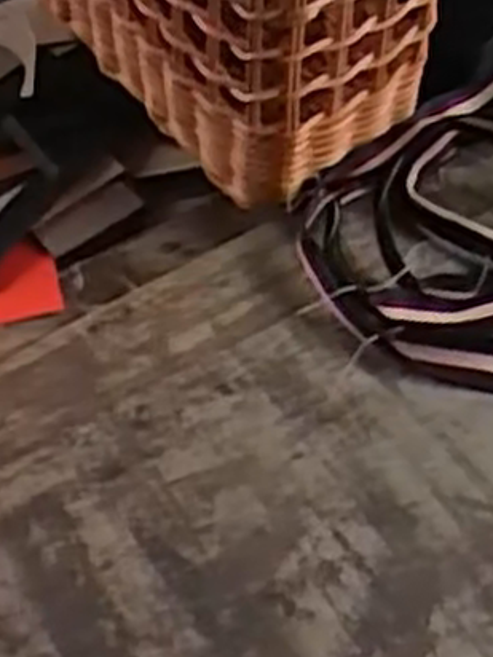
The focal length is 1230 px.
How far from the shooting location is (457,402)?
0.638 metres

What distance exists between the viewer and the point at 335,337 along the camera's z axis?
65.3 cm

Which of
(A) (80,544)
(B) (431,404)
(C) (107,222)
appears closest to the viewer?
(A) (80,544)

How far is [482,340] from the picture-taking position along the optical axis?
653mm

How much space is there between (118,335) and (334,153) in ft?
0.513

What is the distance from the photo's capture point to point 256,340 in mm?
654

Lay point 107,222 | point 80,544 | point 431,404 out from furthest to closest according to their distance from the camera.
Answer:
point 107,222
point 431,404
point 80,544

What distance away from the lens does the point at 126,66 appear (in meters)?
0.739

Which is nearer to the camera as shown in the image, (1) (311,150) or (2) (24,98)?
(1) (311,150)

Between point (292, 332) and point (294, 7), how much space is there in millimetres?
172

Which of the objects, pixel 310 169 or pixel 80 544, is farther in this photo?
pixel 310 169

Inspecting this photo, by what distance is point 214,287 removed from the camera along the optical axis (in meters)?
0.676

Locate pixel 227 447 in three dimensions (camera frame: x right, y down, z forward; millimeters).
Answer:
(-10, 57, 611)

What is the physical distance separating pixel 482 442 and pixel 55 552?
0.704ft

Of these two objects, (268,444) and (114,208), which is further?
(114,208)

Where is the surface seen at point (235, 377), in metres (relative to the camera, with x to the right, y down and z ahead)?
(-0.006, 0.024, 0.636)

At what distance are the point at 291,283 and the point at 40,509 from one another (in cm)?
18.8

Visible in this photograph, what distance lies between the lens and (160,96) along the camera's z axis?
2.369 ft

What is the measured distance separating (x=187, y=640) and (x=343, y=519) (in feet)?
0.309

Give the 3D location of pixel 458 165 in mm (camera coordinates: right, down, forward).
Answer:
(126, -98, 743)

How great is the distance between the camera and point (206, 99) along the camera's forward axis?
66.3 centimetres

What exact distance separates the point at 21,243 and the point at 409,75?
0.786 ft

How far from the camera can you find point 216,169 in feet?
2.305
